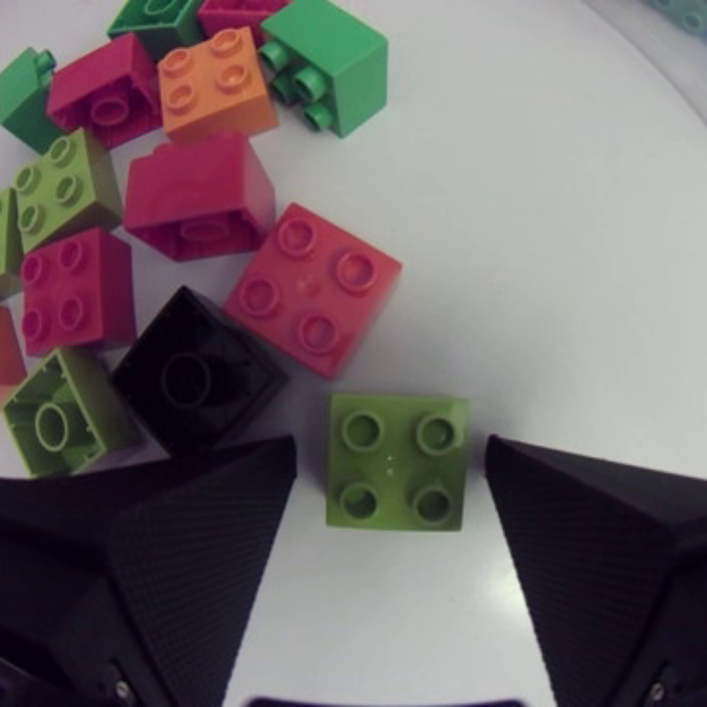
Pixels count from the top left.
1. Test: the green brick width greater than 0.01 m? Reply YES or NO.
YES.
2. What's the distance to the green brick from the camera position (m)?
Around 0.097 m.
